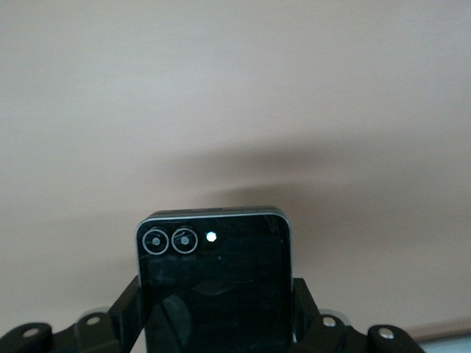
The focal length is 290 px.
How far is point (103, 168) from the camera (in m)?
0.264
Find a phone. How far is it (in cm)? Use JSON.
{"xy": [216, 277], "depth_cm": 14.1}
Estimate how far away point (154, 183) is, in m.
0.270
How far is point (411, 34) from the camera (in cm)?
24.1
